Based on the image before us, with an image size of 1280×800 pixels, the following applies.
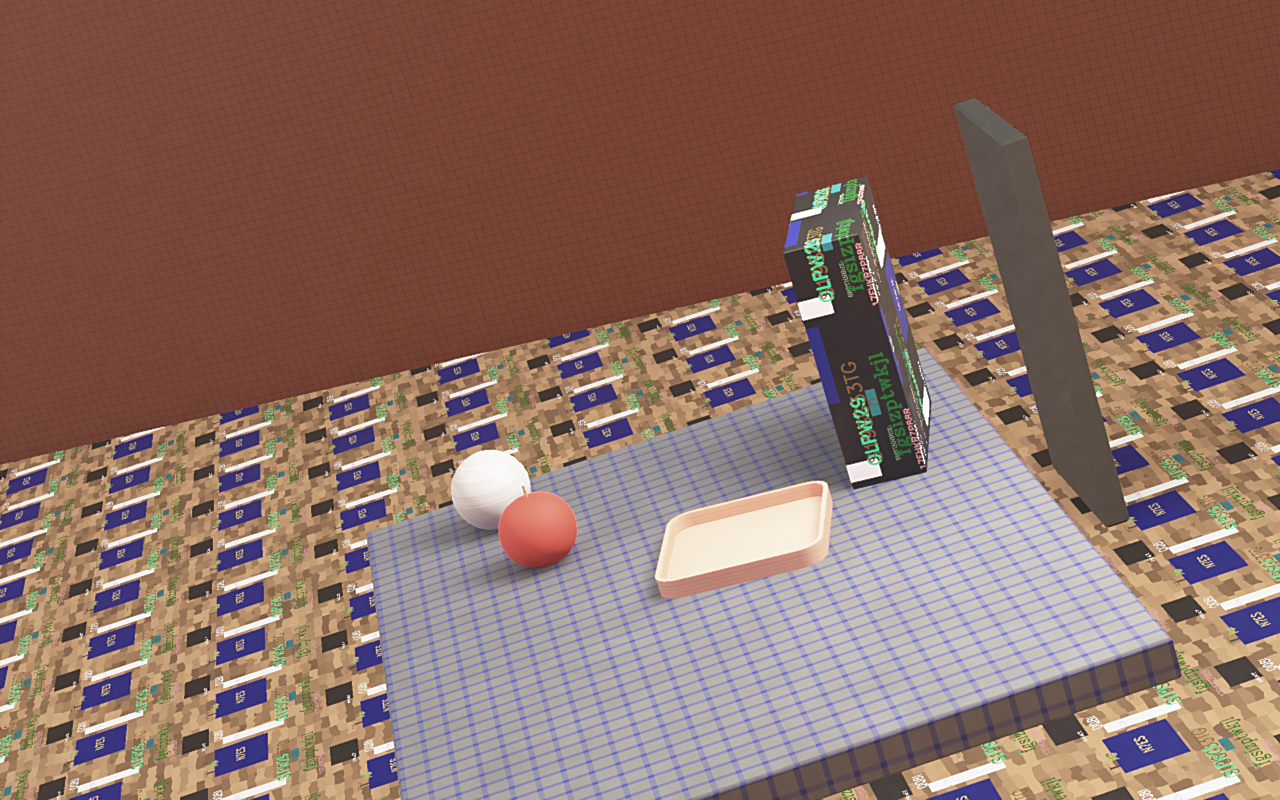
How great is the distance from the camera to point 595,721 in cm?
210.8

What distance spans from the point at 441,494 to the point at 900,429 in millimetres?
2445

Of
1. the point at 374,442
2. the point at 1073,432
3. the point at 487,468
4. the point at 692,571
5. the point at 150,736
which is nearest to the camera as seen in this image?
the point at 692,571

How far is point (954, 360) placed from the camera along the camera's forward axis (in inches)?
181.62

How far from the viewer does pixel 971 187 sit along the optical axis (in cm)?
514.0

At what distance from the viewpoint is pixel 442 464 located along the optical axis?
488.5 cm

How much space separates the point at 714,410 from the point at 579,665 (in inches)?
99.65

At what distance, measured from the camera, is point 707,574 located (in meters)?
2.27

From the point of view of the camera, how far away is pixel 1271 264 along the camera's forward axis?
15.064ft

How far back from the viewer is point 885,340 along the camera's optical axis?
2.33 m

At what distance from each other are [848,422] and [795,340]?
258.6cm

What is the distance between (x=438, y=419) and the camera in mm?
5122

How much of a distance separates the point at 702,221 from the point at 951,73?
20.05 inches

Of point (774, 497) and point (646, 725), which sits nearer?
point (646, 725)

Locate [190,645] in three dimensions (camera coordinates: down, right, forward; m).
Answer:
(0.360, -0.660, 4.439)

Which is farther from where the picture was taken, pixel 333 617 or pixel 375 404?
pixel 375 404

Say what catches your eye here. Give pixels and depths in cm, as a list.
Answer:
- tray [745,540]: 233.9 cm
- ball [487,487]: 250.4 cm

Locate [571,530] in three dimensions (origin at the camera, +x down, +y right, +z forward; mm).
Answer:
(104, -55, 2408)
